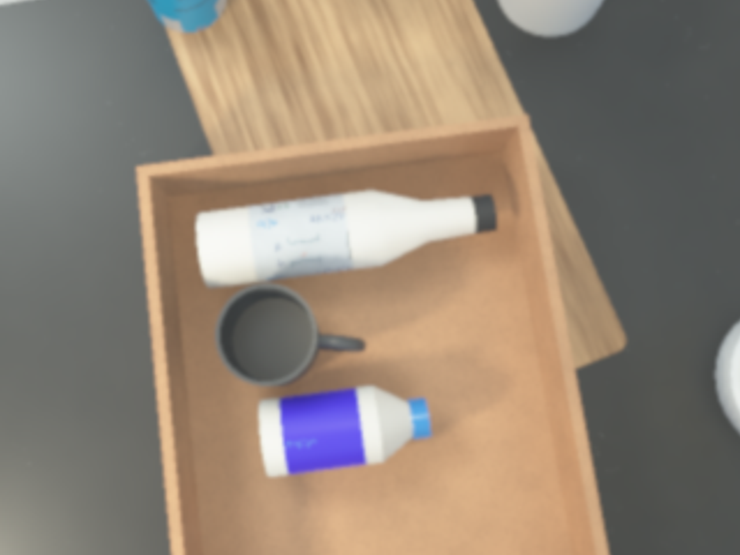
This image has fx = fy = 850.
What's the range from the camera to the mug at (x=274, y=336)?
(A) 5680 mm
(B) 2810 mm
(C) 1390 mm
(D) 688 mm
D
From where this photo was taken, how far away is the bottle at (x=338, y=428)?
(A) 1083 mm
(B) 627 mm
B
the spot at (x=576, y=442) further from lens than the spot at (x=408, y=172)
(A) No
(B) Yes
A
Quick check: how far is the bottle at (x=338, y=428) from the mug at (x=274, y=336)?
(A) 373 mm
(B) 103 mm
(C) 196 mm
B
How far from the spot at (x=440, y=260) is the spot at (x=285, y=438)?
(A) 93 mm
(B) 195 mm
B
